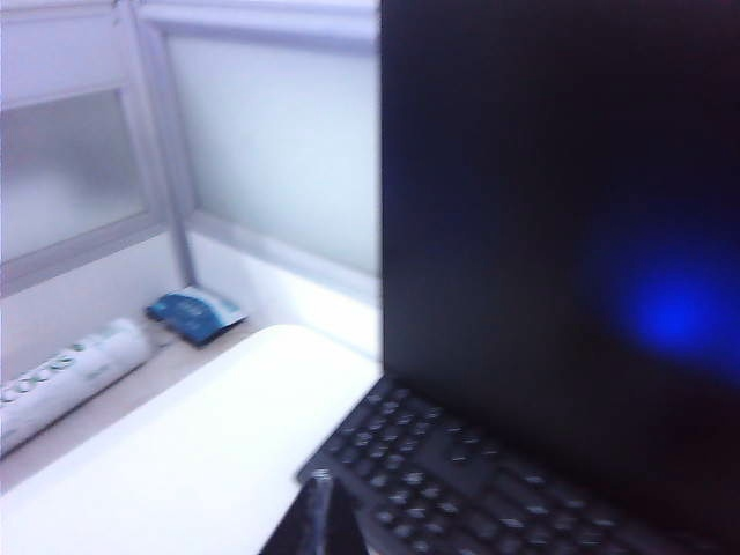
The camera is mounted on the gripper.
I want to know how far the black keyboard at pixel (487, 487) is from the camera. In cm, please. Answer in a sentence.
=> The distance between the lens and the black keyboard at pixel (487, 487) is 43.7 cm.
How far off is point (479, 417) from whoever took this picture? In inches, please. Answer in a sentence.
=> From where the picture was taken, point (479, 417) is about 18.0 in away.
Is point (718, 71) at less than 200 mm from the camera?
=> No
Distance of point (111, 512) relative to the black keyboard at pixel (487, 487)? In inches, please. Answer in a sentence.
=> Going straight from the black keyboard at pixel (487, 487) to point (111, 512) covers 13.0 in.
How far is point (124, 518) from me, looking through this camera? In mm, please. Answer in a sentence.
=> The distance from the camera to point (124, 518) is 466 mm.
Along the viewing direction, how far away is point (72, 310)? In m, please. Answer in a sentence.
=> Measured from the camera, point (72, 310) is 0.717 m away.
